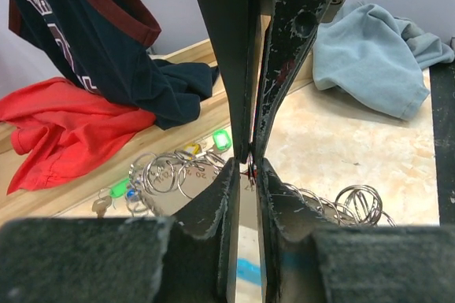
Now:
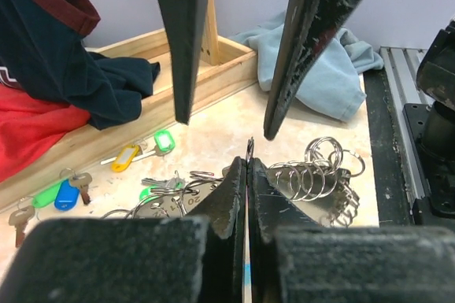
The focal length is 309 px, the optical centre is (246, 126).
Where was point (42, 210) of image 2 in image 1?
[117, 200]
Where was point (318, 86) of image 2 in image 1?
[375, 83]
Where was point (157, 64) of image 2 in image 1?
[217, 67]
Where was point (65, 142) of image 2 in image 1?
[136, 140]
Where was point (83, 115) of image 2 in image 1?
[150, 116]
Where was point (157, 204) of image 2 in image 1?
hidden
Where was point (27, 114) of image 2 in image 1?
[105, 116]
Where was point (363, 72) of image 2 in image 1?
[429, 67]
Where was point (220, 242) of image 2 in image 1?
on the gripper
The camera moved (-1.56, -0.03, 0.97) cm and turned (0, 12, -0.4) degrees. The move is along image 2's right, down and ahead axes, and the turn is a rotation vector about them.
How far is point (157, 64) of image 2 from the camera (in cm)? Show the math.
In image 1: (217, 67)
Lens distortion: small
Without the rotation = (217, 67) rotated by (0, -12, 0.4) degrees = (150, 64)
Shift in x = 150 − 157 = -7 px, too small to triangulate
Depth by eye ≈ 57.2 cm
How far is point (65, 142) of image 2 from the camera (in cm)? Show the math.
In image 1: (136, 140)
Lens distortion: small
Without the rotation = (136, 140) rotated by (0, -12, 0.4) degrees = (56, 140)
Shift in x = 56 − 65 = -9 px, too small to triangulate
Depth by eye ≈ 35.4 cm
